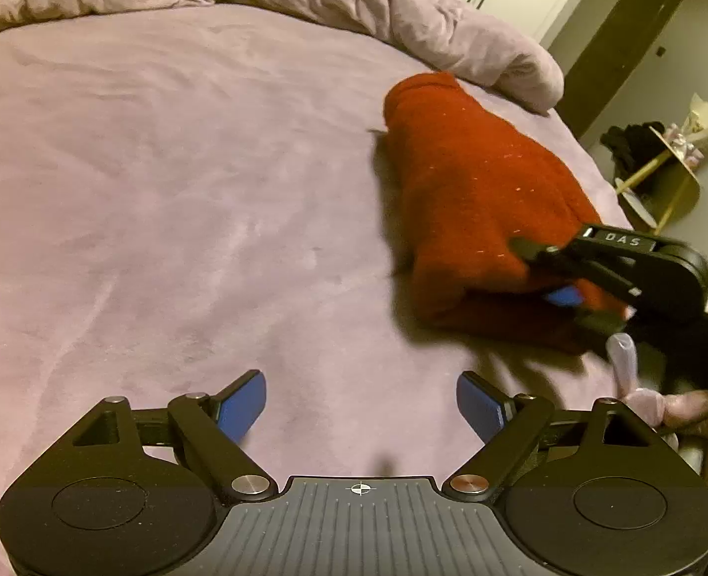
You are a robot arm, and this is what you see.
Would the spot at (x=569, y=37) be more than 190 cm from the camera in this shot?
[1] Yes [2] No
1

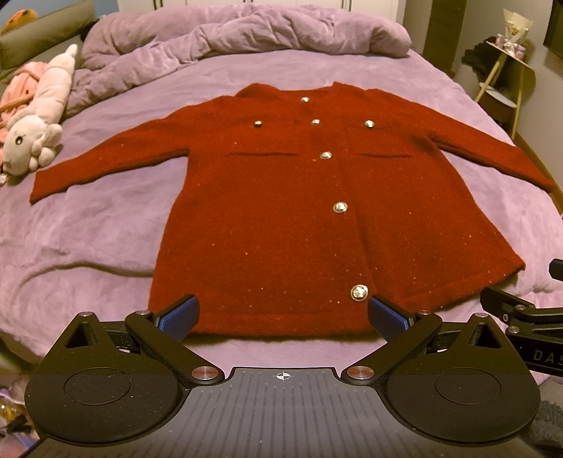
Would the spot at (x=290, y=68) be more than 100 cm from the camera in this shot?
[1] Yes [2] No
2

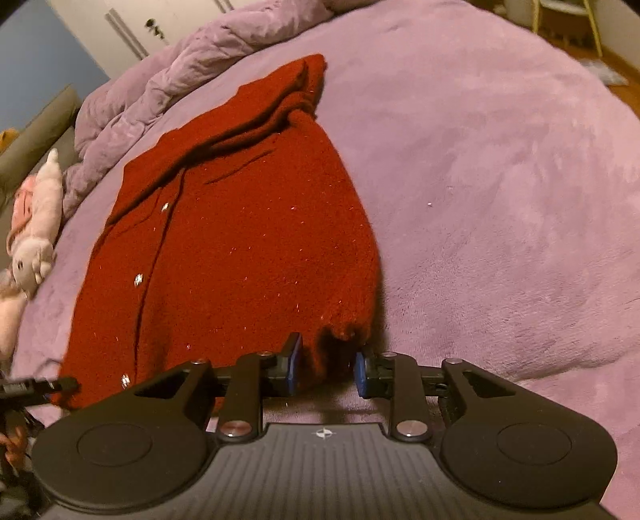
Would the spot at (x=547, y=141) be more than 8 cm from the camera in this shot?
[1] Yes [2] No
1

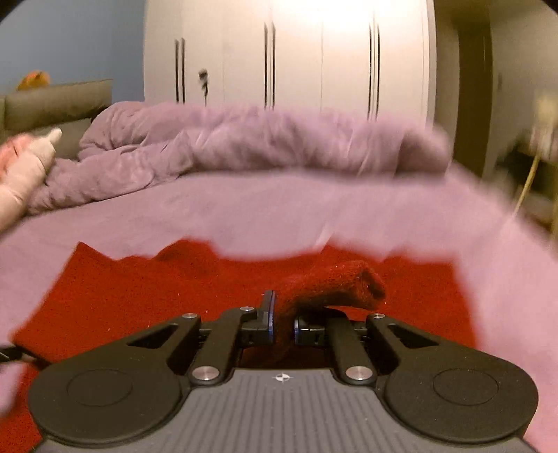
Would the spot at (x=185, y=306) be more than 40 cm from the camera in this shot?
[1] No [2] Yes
1

